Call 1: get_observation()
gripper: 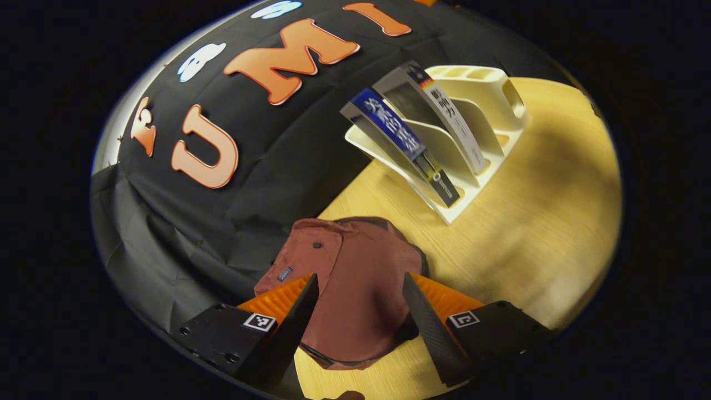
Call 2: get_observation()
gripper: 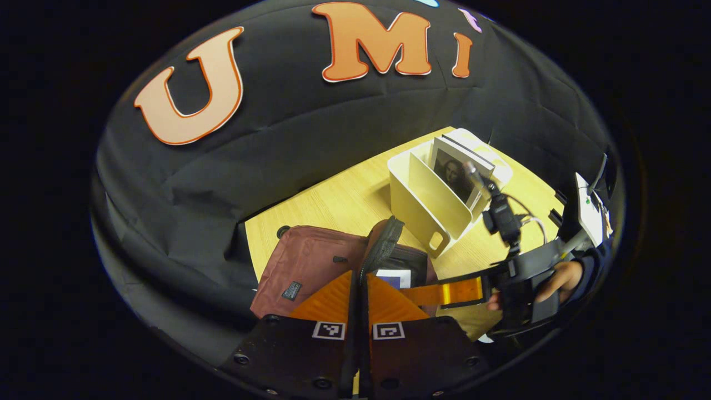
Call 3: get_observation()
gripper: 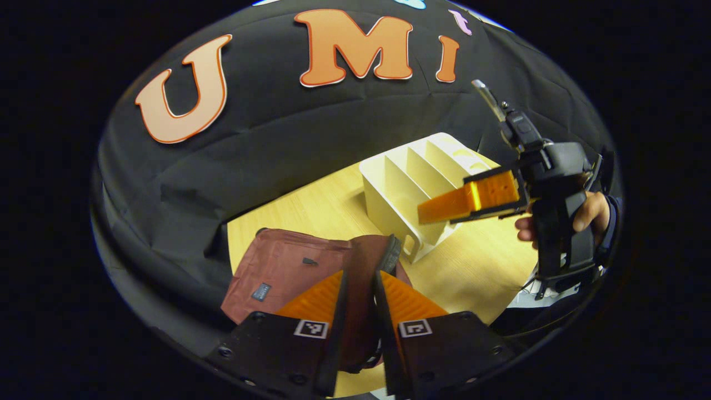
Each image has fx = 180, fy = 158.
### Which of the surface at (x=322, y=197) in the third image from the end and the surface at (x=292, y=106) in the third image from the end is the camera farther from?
The surface at (x=322, y=197) in the third image from the end is further.

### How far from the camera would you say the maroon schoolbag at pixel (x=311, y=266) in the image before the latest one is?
I'd say 35.2cm.

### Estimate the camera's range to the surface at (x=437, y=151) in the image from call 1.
Depth: 28.1cm.

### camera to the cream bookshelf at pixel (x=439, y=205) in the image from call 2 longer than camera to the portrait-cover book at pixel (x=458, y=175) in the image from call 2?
yep

